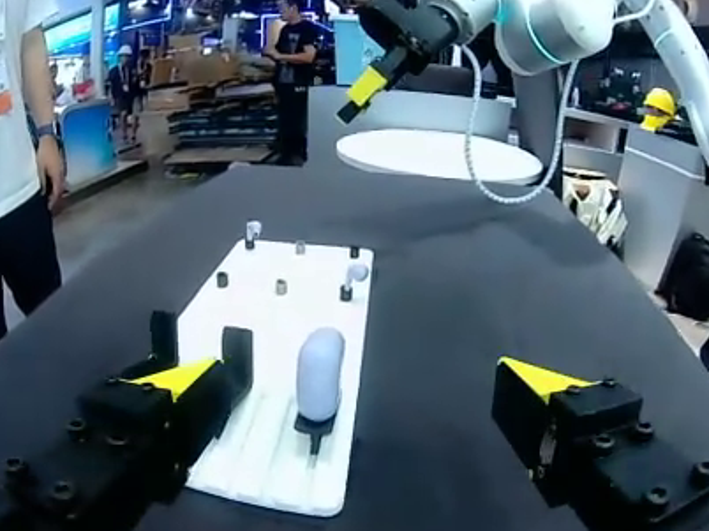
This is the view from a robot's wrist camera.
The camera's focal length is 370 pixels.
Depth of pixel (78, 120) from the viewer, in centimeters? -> about 225 centimeters
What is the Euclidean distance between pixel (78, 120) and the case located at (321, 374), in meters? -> about 3.27 meters
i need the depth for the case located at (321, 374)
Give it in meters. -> about 0.18 meters
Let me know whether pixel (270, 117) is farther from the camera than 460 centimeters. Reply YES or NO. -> NO
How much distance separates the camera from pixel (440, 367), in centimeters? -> about 26 centimeters
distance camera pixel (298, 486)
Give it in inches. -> about 7 inches
